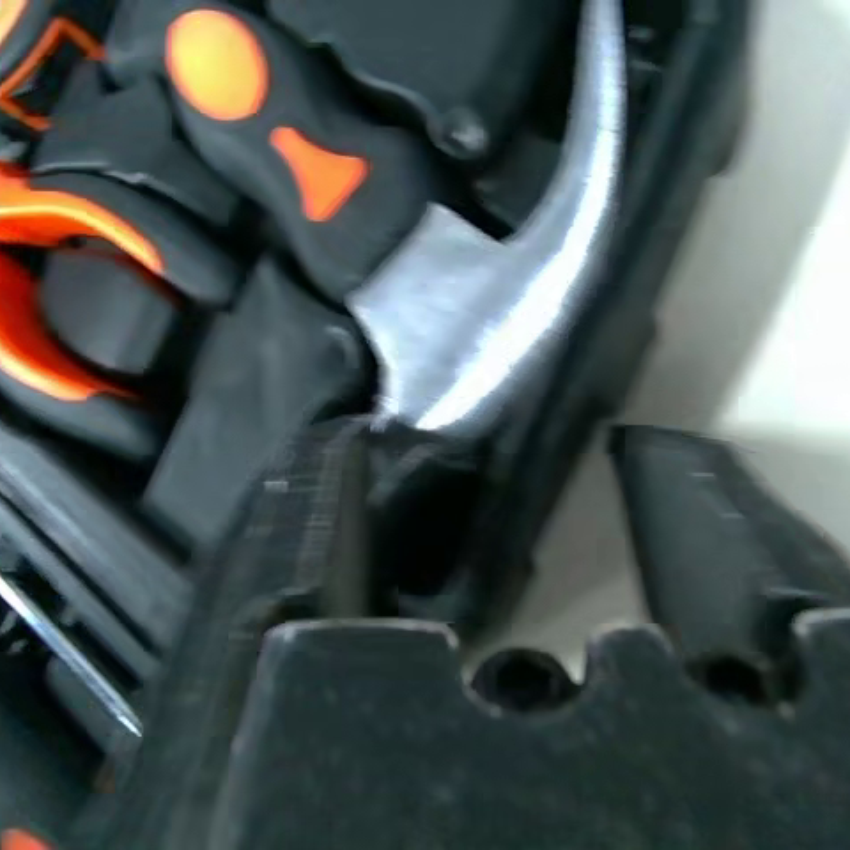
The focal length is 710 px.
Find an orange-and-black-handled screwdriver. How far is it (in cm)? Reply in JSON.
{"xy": [346, 185], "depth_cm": 11.7}
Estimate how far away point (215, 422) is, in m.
0.131
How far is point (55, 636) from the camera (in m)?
0.146
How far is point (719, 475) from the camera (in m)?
0.085
